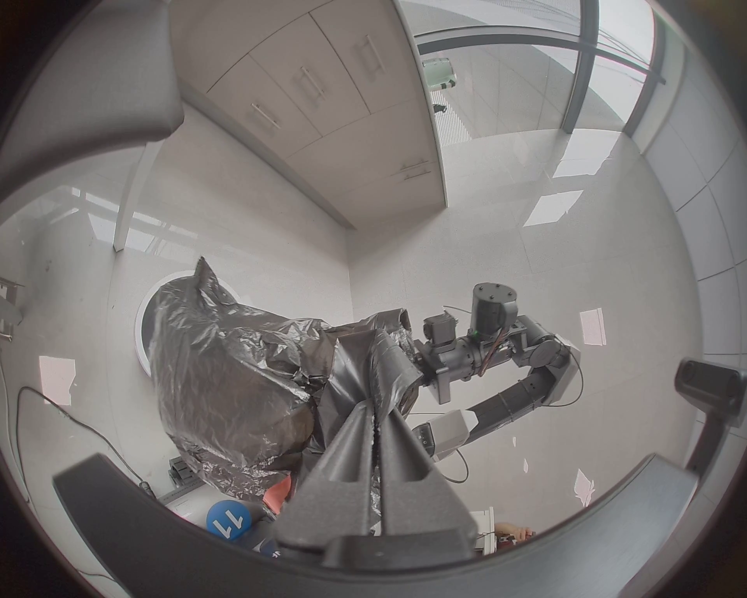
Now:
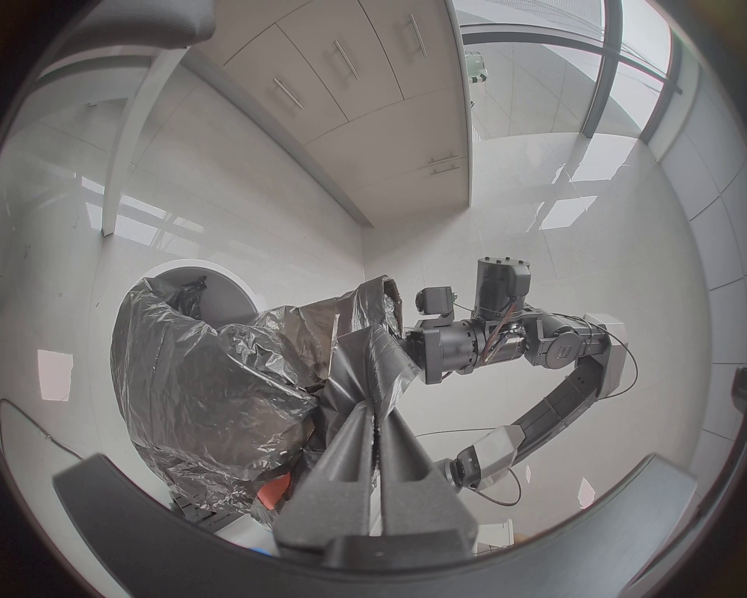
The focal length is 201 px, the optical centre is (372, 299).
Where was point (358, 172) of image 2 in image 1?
[337, 181]
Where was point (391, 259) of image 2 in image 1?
[374, 260]
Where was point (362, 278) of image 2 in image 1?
[347, 279]
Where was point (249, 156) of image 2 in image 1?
[236, 173]
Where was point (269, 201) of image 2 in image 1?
[254, 213]
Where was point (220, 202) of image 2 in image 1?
[211, 218]
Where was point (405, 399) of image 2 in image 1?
hidden
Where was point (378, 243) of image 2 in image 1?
[362, 245]
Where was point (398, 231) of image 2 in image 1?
[379, 233]
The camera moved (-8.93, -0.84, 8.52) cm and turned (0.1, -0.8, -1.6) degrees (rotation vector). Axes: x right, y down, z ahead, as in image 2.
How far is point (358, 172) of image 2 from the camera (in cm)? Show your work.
In image 1: (337, 181)
Lens distortion: too large to triangulate
Depth by eye ≈ 88.4 cm
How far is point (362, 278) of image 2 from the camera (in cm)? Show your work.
In image 1: (347, 279)
Lens distortion: small
Without the rotation = (347, 279) rotated by (-0.1, 0.8, 1.6) degrees = (350, 279)
Parallax in x = 350 − 362 = -12 px
Pixels from centre = 350 − 372 = -22 px
Depth = (focal length × move right − pixels from centre × move ahead) / parallax = (201 × (-8.93) − (-22) × 8.52) / (-12) = (-1794.93 − (-187.44)) / (-12) = -1607.49 / (-12) = 134.0 cm
